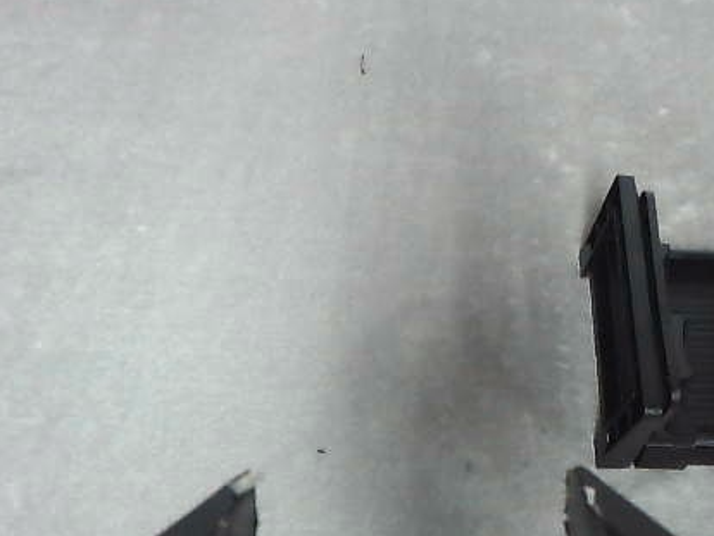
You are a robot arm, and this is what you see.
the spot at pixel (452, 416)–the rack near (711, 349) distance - 0.139m
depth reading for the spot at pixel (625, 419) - 0.339m
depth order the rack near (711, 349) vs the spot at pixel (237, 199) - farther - the spot at pixel (237, 199)
